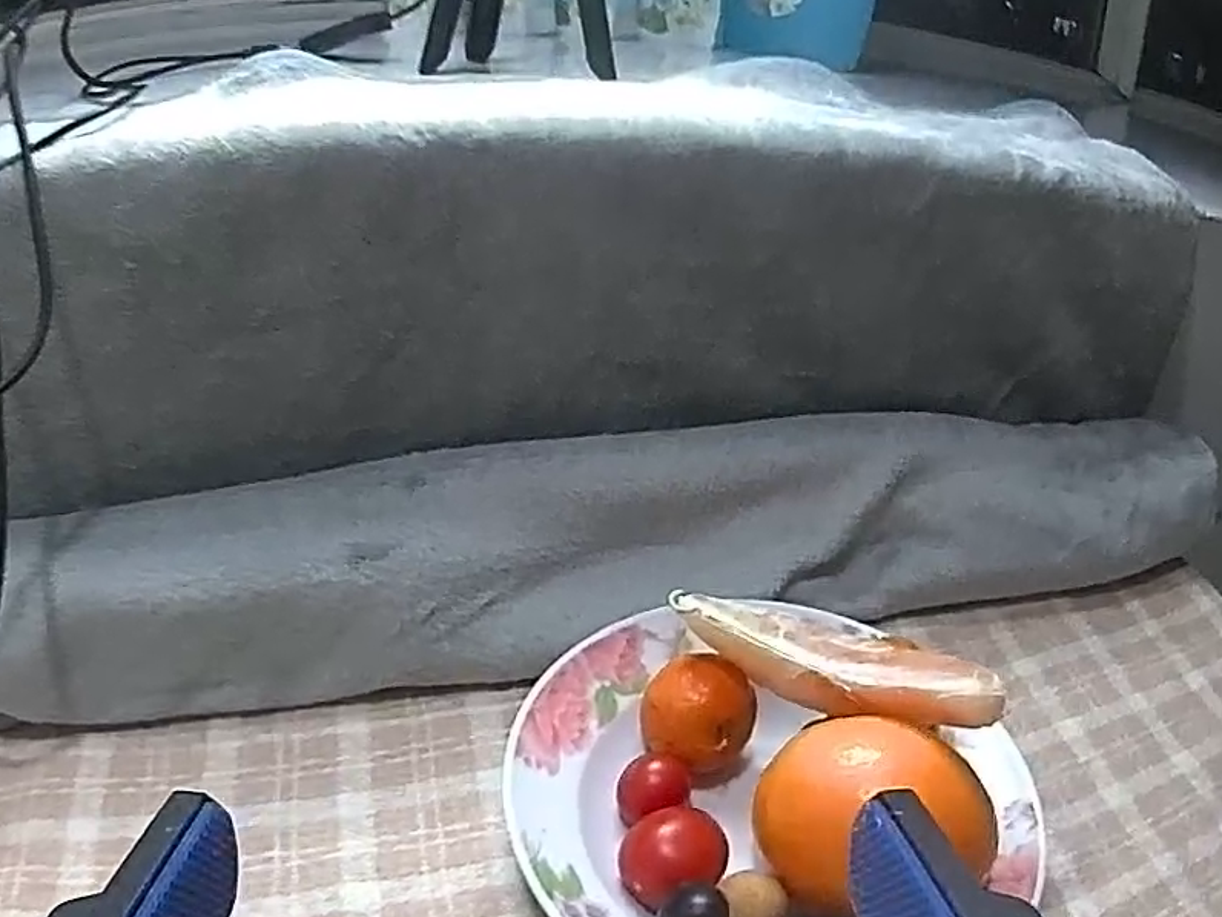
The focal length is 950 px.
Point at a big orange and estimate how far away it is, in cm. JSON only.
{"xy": [812, 788], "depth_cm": 25.5}
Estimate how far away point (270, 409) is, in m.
0.335
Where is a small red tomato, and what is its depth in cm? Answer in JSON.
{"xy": [677, 850], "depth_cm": 26.8}
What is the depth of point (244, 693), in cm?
33.5
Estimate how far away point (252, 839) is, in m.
0.297
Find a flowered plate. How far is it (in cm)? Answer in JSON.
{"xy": [574, 733], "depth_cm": 31.2}
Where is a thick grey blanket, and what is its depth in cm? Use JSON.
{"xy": [498, 566], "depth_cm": 34.7}
